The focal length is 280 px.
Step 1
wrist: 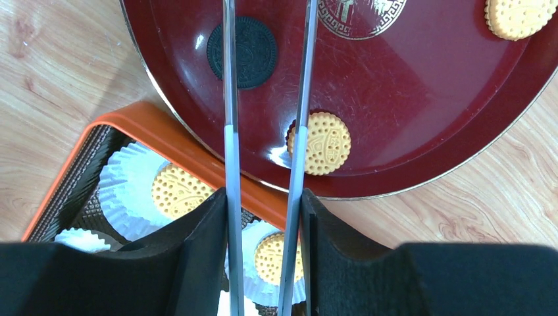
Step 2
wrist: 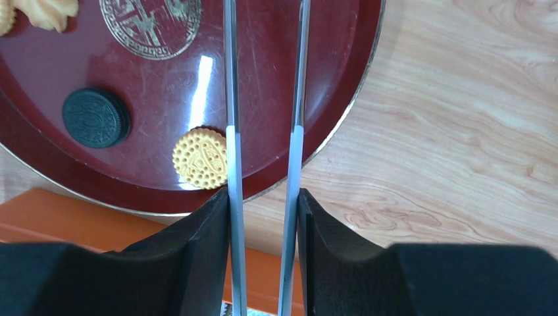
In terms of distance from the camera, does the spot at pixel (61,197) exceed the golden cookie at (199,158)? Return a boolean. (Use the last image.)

true

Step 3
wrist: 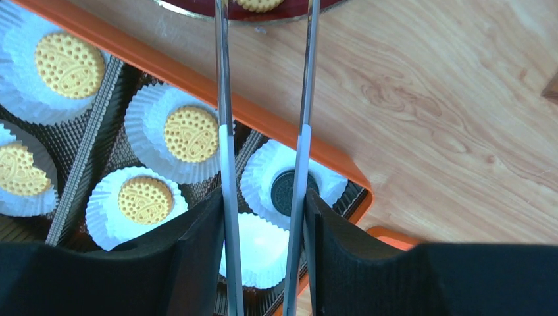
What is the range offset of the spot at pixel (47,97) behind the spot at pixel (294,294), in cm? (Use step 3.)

Depth difference is 9.2 cm.

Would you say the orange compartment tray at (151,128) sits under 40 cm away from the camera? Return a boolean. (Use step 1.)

true

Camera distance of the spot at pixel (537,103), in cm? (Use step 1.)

Approximately 23.5 cm.

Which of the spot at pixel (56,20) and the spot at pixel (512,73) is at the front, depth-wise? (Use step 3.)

The spot at pixel (56,20), I think.

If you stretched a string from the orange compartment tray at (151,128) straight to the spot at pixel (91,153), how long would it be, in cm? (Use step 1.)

Looks like 3.8 cm.

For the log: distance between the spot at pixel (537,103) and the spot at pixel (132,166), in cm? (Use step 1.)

It's about 33.2 cm.

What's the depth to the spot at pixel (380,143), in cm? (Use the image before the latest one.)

22.0 cm or so.

